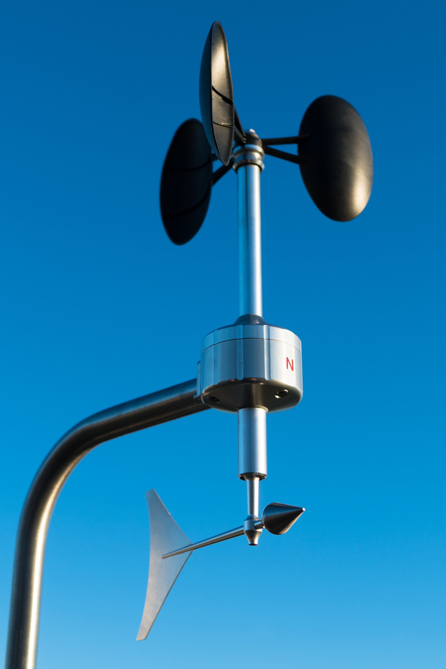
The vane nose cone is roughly 0.03 m across.
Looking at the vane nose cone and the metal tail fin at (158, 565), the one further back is the metal tail fin.
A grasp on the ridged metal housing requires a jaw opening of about 0.08 m.
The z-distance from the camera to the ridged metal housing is 0.85 m.
